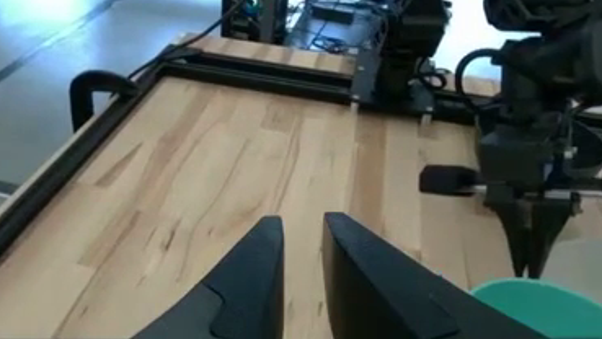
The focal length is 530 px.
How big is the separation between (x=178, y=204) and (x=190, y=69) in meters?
0.330

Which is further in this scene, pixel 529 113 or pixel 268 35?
pixel 268 35

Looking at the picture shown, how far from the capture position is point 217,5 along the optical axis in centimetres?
364.2

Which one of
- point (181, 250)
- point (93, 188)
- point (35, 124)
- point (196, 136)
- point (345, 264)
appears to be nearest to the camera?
point (345, 264)

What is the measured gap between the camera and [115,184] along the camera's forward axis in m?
0.603

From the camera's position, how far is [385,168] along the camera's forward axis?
699mm

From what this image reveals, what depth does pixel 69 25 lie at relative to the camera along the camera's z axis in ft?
10.269

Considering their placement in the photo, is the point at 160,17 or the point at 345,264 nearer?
the point at 345,264

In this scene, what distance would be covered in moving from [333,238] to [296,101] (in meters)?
0.740

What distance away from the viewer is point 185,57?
87.1 cm

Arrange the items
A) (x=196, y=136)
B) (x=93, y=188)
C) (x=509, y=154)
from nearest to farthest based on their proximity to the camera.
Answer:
(x=509, y=154) < (x=93, y=188) < (x=196, y=136)

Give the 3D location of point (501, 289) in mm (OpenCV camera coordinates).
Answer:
(128, 77, 358)

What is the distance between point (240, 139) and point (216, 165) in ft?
0.236

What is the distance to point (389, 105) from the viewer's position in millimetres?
809

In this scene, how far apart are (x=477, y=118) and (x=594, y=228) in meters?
0.209

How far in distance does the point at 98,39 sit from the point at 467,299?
3.260m

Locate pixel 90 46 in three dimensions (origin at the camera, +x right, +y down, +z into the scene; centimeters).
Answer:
(-121.5, -71.0, 291.7)

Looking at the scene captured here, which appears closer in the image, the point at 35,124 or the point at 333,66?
the point at 333,66

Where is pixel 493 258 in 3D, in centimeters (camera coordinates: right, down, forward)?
(20.3, 9.4, 58.6)

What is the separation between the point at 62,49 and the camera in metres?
2.842

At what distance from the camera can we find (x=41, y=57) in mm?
2738

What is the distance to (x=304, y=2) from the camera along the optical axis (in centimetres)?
302.7

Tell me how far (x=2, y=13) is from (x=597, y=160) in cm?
351.9
